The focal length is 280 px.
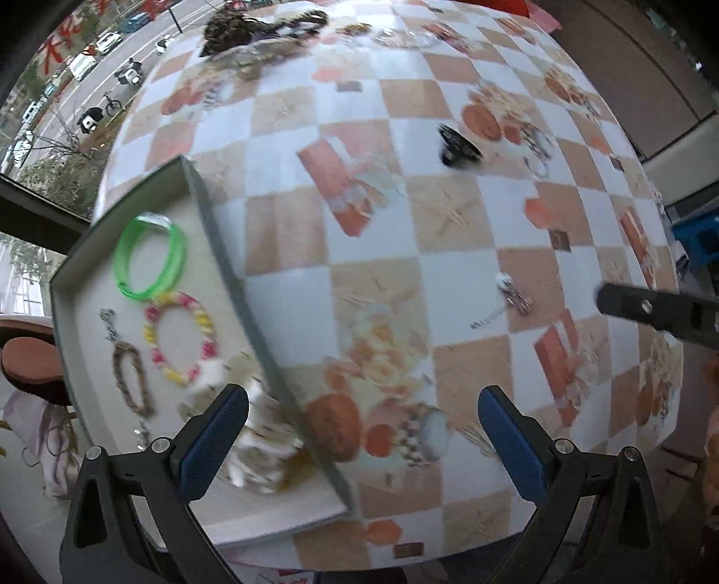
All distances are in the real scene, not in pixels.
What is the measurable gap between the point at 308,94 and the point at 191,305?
221 millimetres

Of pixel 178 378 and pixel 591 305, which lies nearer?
pixel 178 378

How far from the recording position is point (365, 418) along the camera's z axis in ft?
0.590

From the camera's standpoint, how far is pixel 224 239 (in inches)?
7.51

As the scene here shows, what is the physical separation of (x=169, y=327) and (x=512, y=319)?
0.863 ft

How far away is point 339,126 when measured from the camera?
0.668ft

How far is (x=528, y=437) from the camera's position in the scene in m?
0.066

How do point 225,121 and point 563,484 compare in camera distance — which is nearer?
point 563,484

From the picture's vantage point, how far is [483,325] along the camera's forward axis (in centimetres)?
18.8

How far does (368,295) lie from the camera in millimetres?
189

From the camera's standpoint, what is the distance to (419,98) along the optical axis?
20.9 cm

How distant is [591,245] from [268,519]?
1.226 feet

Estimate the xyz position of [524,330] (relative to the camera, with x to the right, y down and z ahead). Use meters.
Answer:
(0.125, 0.018, 0.188)

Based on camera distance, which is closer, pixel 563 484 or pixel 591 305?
pixel 563 484

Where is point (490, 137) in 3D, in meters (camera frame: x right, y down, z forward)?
(0.120, -0.160, 0.206)

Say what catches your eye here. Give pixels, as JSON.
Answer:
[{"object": "brown braided bracelet", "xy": [130, 377]}, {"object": "grey-rimmed tray", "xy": [221, 254]}]

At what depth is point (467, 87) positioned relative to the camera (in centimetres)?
21.4

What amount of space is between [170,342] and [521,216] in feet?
0.989
